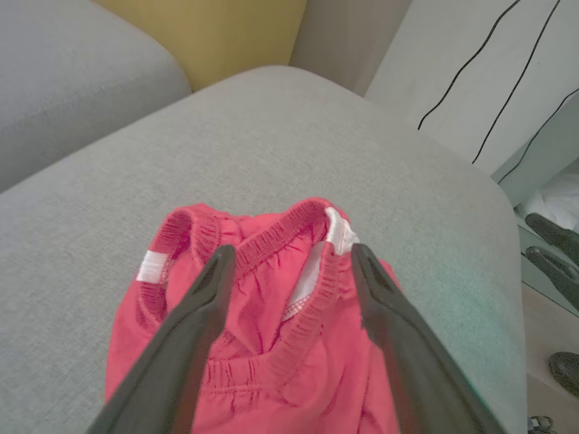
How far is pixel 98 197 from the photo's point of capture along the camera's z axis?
0.848 ft

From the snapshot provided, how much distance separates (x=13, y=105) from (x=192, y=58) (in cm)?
30.6

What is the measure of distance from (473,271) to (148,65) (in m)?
0.588

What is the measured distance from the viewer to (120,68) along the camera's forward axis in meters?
0.477

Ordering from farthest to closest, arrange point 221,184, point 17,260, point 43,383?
point 221,184, point 17,260, point 43,383

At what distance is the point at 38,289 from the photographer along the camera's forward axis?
0.195 meters

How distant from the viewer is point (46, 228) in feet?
0.747

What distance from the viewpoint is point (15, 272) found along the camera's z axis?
0.656 feet

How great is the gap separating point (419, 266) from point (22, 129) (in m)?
0.496

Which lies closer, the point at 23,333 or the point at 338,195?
the point at 23,333

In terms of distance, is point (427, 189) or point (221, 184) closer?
point (221, 184)

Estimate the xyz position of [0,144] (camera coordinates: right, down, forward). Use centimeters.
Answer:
(-34.1, -8.6, 33.8)

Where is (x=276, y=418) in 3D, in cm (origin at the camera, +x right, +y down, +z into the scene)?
(-0.6, 10.0, 13.9)

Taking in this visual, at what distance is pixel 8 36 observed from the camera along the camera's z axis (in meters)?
0.416

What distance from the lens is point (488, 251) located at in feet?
1.206

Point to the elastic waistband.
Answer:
(277, 232)

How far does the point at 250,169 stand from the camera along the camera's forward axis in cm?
32.6

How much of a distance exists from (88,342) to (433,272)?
1.027 feet
